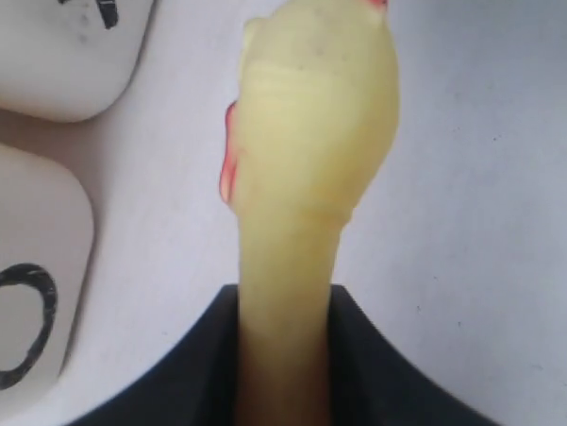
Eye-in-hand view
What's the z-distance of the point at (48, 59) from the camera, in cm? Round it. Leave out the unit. 22
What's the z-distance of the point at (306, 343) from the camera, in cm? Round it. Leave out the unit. 10
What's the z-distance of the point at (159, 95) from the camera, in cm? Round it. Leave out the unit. 27
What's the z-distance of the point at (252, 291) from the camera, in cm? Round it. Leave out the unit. 10
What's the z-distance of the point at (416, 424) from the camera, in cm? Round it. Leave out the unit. 6
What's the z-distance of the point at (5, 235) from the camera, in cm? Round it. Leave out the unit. 21
